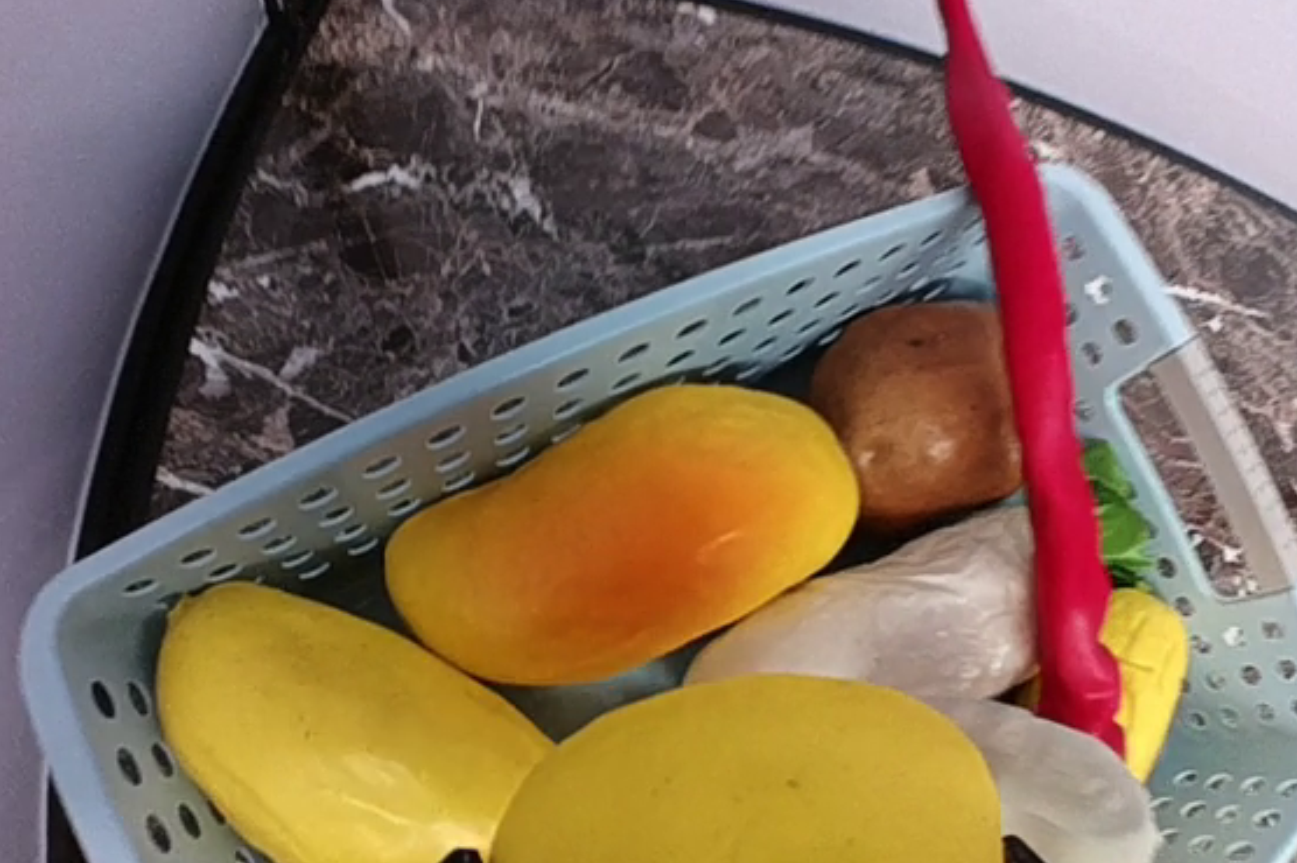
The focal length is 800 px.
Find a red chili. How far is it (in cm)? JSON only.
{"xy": [1032, 369], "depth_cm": 18.0}
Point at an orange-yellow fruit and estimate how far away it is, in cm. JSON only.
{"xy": [624, 528], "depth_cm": 17.6}
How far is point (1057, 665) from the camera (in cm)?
18.5
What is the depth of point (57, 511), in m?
0.214
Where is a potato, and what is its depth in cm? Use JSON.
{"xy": [924, 404], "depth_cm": 21.1}
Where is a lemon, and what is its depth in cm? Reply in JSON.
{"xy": [754, 836], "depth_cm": 7.6}
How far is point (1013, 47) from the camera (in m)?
0.339
